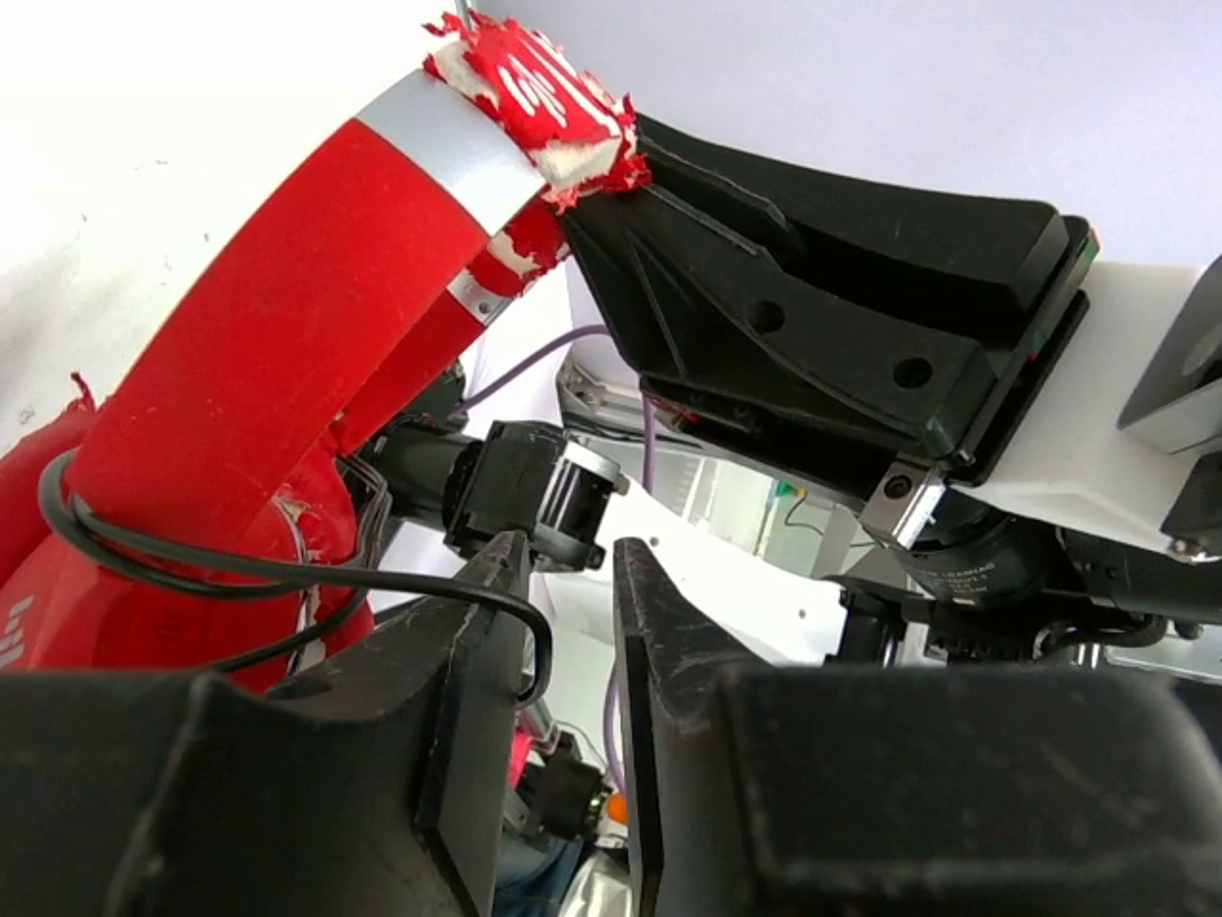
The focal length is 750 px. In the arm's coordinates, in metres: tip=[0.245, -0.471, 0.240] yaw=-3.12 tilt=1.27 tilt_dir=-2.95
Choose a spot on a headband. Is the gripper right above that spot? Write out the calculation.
Headband: pixel (285, 363)
Going straight down, the gripper lands: left of the image
Error right in the image ≈ -0.028 m (as if seen from straight overhead; perspective puts the point's pixel right of the landing spot)
Error up in the image ≈ 0.056 m
Image right, in the arm's axes = (cos(yaw), sin(yaw)) = (cos(-3.12), sin(-3.12)) = (-1.000, -0.022)
Image up, in the arm's axes = (-sin(yaw), cos(yaw)) = (0.022, -1.000)
Move = error right × image right + error up × image up = -0.028 × (-1.000, -0.022) + 0.056 × (0.022, -1.000) = (0.029, -0.055) m
New position = tip + move = (0.245, -0.471) + (0.029, -0.055) = (0.274, -0.526) m
Distance to move = √(0.029² + (-0.055)²) = 0.062 m
Lined up (within 0.02 m)? 0.062 ≥ 0.02, so no
